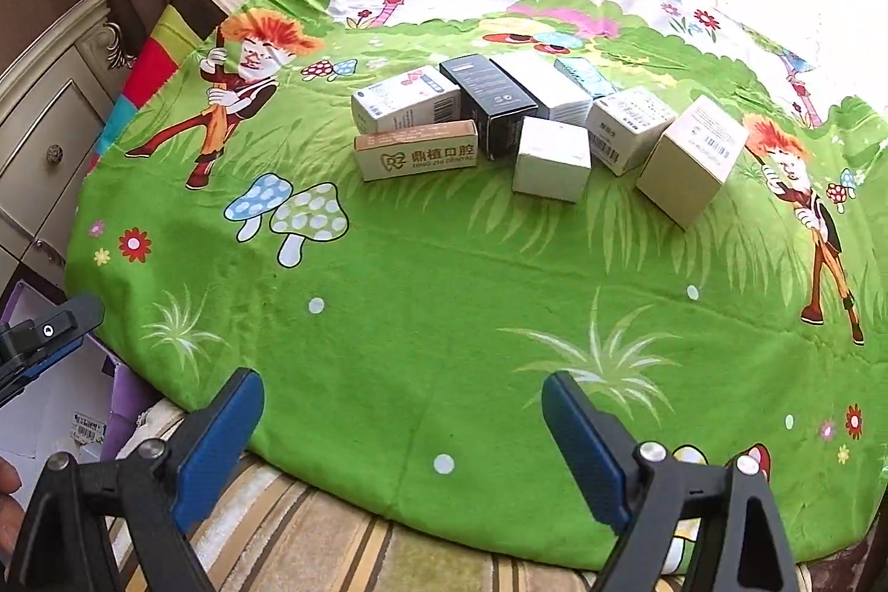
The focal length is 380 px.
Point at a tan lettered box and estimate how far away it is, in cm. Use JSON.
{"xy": [415, 152], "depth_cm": 23.3}
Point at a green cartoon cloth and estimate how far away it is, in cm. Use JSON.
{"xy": [398, 314], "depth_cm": 20.4}
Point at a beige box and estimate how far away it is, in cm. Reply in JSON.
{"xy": [691, 157], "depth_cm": 16.7}
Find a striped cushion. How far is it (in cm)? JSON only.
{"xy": [398, 577], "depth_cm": 12.1}
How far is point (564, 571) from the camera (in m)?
0.124
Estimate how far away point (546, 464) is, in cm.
15.3
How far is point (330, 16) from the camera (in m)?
0.411
